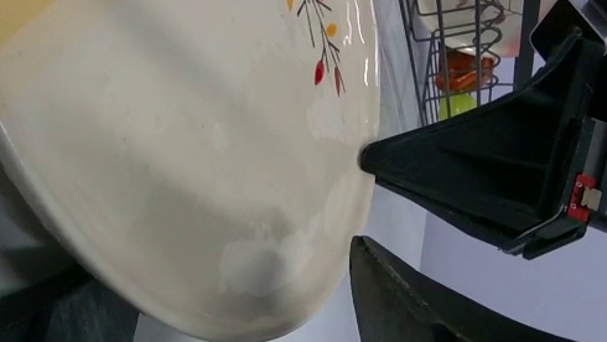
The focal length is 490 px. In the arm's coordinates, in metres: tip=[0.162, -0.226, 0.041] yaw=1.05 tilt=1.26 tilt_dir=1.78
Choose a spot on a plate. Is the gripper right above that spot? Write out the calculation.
Plate: at (162, 46)
Going straight down, the gripper lands at: (159, 230)
Offset right in the picture ≈ -0.007 m
Offset up in the picture ≈ 0.058 m
Picture right, in the arm's axes = (cos(yaw), sin(yaw)) = (cos(1.05), sin(1.05)) = (0.498, 0.867)
Picture up, in the arm's axes = (-sin(yaw), cos(yaw)) = (-0.867, 0.498)
Move = offset right × picture right + offset up × picture up = -0.007 × (0.498, 0.867) + 0.058 × (-0.867, 0.498) = (-0.054, 0.023) m
New position = tip + move = (0.162, -0.226) + (-0.054, 0.023) = (0.108, -0.203) m
Distance to move = √((-0.054)² + 0.023²) = 0.059 m
Lined up (within 0.02 m)? 0.059 ≥ 0.02, so no
